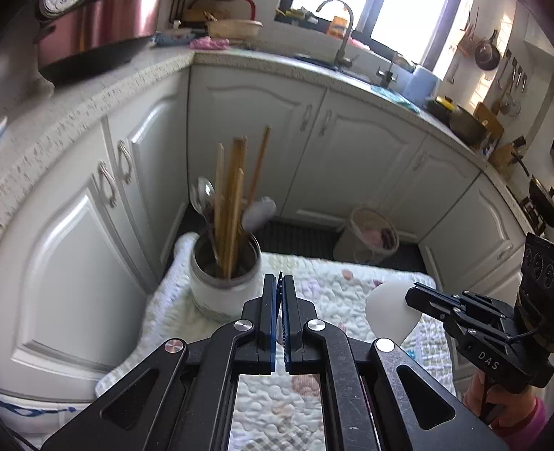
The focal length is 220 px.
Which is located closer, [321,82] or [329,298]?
[329,298]

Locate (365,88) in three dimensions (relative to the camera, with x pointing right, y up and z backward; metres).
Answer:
(0.291, 0.453, -0.591)

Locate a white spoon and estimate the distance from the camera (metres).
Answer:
[390,311], 0.163 metres

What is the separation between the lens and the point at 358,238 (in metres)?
0.88

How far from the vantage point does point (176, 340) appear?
2.62 inches

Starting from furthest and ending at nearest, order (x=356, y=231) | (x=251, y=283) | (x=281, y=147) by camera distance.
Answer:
(x=356, y=231)
(x=281, y=147)
(x=251, y=283)

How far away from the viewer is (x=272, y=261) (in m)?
0.40

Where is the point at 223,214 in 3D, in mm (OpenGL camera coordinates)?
(-65, 13, -263)

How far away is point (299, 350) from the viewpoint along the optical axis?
7.1 cm

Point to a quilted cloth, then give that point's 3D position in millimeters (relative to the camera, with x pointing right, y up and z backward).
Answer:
(334, 278), at (109, -101, -404)

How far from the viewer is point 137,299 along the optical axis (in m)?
0.53

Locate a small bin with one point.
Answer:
(373, 238)

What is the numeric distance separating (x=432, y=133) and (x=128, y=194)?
1.02 m

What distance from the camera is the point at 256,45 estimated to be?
2.919 ft

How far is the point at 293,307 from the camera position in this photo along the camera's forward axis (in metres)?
0.09

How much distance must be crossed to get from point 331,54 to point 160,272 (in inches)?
52.71

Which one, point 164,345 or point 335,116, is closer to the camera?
point 164,345

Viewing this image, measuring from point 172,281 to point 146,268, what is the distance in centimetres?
35.6

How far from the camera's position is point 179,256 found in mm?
369

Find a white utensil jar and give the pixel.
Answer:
[225,286]

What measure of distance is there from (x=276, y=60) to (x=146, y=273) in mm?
768
